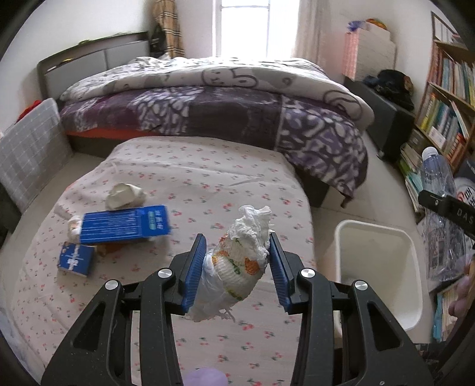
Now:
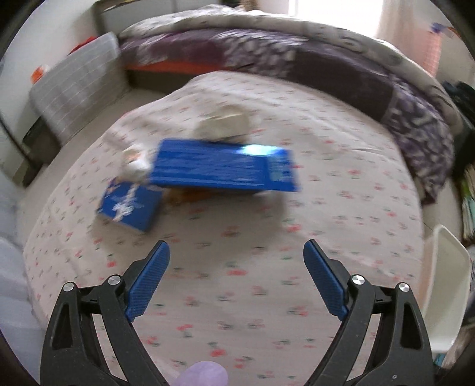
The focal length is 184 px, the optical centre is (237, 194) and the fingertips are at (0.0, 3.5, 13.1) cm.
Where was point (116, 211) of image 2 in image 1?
[69, 264]
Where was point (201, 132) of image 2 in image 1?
[106, 205]
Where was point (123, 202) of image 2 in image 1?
[71, 258]
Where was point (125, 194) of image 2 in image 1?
[72, 252]
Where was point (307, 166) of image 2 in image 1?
[186, 211]
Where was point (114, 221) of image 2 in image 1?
[69, 271]
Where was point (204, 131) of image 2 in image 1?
[106, 205]
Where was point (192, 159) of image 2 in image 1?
[101, 224]
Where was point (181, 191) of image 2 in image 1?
[103, 246]
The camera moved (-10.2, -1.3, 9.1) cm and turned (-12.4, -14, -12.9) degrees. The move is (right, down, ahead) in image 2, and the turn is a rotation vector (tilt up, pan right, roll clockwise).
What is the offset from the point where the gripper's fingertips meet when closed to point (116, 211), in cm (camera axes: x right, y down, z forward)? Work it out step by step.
Same point in image 1: (69, 264)
Lens distortion: too large to triangulate
Depth ≈ 18.5 cm
Right of the camera ≈ -14.6 cm
Down from the camera ≈ 2.1 cm
Offset = (right, down, depth) − fingertips = (-14.6, 2.1, 18.5) − (0.0, 3.5, 13.1) = (-14.6, -1.4, 5.4) cm
Between the fingers? no
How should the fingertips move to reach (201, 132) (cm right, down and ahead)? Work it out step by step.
Same point in image 1: (106, 205)
Lens distortion: too large to triangulate
Depth ≈ 18.2 cm
Right of the camera ≈ -3.8 cm
Down from the camera ≈ -6.5 cm
Offset = (right, down, depth) − fingertips = (-3.8, -6.5, 18.2) − (0.0, 3.5, 13.1) = (-3.8, -10.0, 5.1) cm
Between the fingers? no
